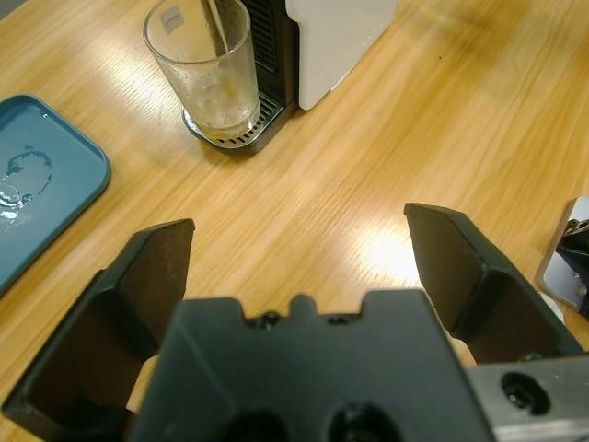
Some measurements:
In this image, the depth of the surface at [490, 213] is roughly 267 millimetres.
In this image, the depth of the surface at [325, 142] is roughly 285 millimetres.
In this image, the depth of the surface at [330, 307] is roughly 239 millimetres.
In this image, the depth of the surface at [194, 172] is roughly 272 millimetres.
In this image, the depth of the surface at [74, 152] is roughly 272 millimetres.
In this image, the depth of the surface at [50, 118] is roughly 282 millimetres.
